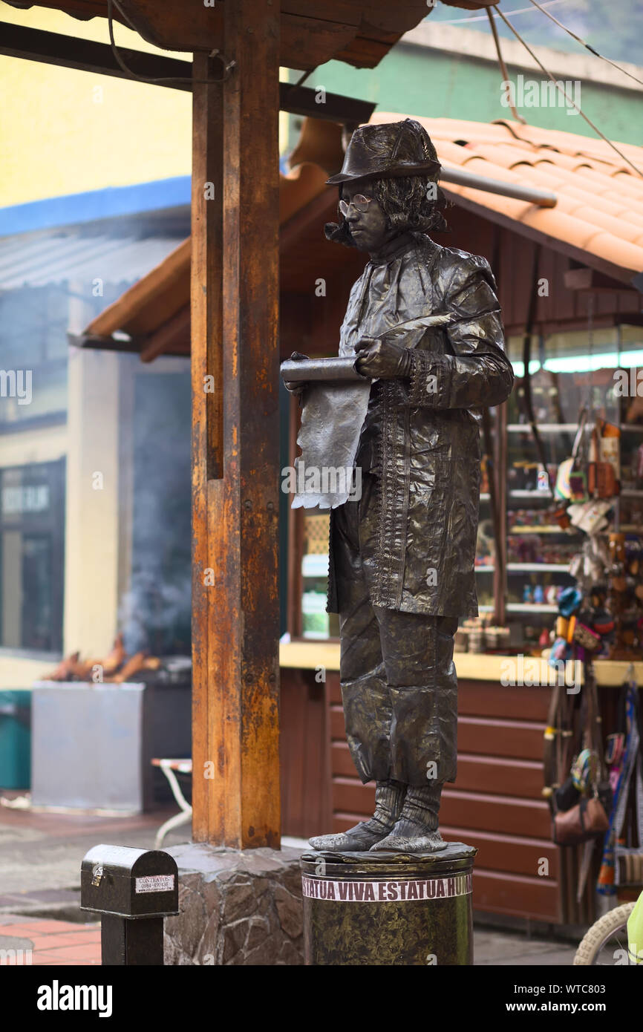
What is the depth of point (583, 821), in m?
6.984
